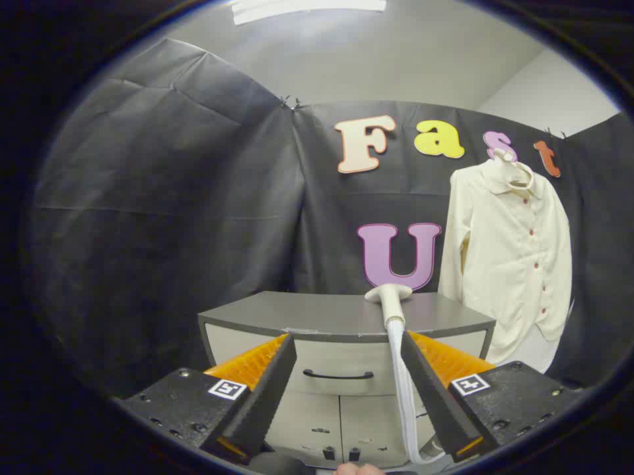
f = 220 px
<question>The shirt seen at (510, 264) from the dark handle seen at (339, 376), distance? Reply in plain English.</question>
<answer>The dark handle seen at (339, 376) lies at a distance from the shirt seen at (510, 264) of about 18.3 inches.</answer>
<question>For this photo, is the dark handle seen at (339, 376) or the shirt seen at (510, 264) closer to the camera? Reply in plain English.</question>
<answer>In this photo, of the dark handle seen at (339, 376) and the shirt seen at (510, 264), the one closer to the camera is the dark handle.</answer>
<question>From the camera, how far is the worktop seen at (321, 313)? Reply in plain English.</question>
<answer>Relative to the camera, the worktop seen at (321, 313) sits at a depth of 15.6 inches.</answer>
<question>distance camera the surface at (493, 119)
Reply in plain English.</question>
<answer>In this image, the depth of the surface at (493, 119) is roughly 28.3 inches.</answer>
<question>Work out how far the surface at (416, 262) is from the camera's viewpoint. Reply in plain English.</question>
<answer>The surface at (416, 262) is at a depth of 28.8 inches.</answer>
